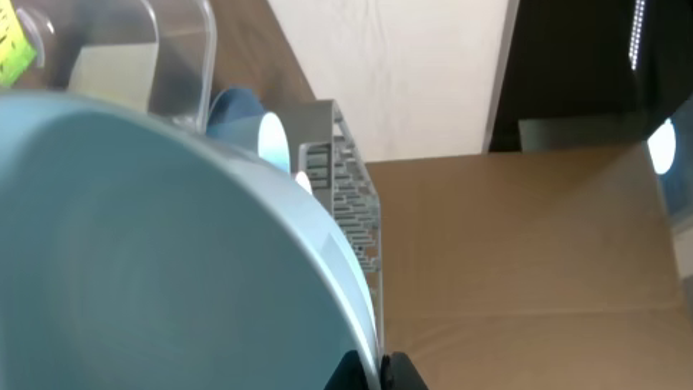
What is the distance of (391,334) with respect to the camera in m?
1.122

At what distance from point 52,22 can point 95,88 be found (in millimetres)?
46

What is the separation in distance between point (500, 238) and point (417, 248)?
8.27 inches

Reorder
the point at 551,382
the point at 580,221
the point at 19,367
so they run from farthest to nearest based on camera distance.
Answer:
the point at 580,221, the point at 551,382, the point at 19,367

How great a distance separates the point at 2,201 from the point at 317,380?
0.307ft

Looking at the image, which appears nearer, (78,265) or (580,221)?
(78,265)

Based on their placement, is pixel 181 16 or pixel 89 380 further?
pixel 181 16

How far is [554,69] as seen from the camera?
997 mm

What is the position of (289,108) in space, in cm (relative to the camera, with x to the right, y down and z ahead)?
(-7.4, -11.5, 62.9)

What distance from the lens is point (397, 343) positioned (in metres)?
1.112

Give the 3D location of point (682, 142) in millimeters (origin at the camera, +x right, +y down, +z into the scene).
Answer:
(1675, -262, 2225)

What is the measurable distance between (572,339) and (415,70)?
711 mm

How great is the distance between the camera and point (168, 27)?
0.924 feet

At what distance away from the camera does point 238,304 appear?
0.134 m

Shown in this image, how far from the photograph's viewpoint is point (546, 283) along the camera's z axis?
3.586ft

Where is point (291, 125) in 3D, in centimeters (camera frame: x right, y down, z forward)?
(-7.1, -9.1, 61.9)

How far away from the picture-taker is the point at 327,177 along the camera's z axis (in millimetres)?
589

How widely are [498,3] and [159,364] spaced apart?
2.352 feet

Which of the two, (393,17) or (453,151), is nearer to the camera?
(393,17)

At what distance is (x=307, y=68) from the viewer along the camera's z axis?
847 mm

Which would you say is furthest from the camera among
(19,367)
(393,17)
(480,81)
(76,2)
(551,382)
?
(551,382)

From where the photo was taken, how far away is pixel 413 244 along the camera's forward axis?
1.187 metres

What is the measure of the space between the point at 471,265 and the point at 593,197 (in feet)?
1.163
